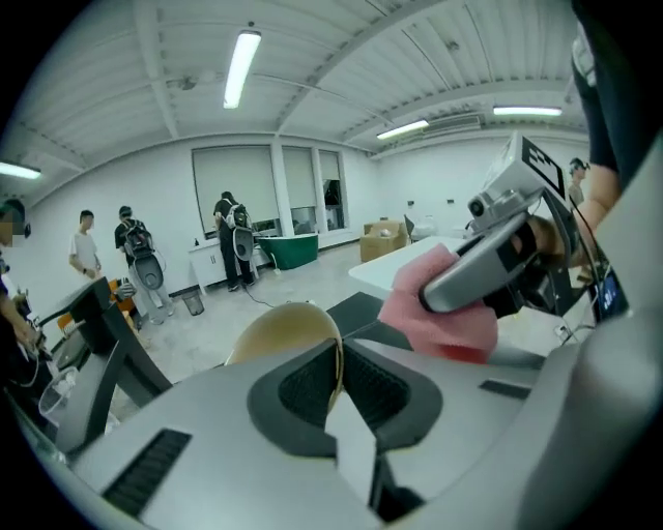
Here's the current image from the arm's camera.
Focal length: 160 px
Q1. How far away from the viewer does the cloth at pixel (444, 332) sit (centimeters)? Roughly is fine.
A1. 10

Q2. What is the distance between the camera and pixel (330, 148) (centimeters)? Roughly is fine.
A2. 355

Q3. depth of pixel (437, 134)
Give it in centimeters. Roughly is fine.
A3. 257

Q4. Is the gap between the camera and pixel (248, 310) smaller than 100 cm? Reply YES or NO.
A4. NO

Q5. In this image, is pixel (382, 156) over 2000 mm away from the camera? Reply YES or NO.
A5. YES

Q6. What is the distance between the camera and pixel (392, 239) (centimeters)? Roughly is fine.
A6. 254

